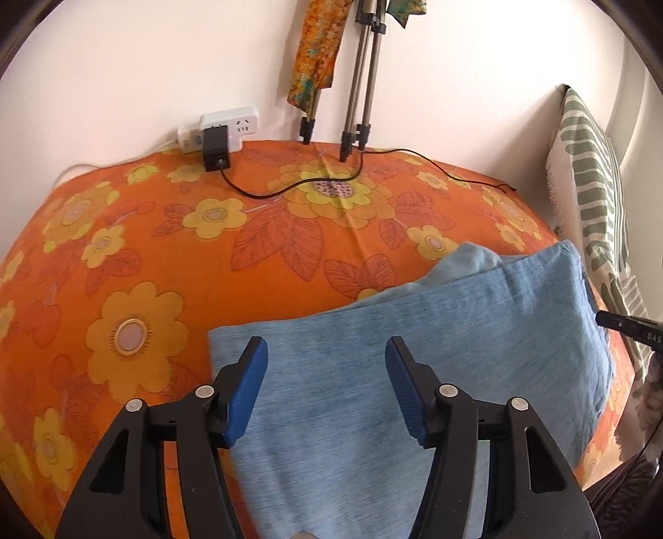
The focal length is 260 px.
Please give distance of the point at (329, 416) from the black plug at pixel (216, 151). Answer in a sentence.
The actual distance between the point at (329, 416) and the black plug at pixel (216, 151) is close to 30.9cm.
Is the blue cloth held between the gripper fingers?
No, it's lying on the floral cover.
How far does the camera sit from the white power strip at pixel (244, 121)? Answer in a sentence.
The z-distance from the camera to the white power strip at pixel (244, 121) is 30.2cm.
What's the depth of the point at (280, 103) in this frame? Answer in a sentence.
The point at (280, 103) appears at a camera distance of 34.6cm.
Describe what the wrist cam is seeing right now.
Two black gripper fingers, or two pairs of them, with blue pads reach over a folded light blue cloth on an orange floral cover. Behind it, a black adapter is plugged into a white power strip by a pale wall, and metal tripod-like legs stand near the center. A green and white patterned cushion leans on the right.
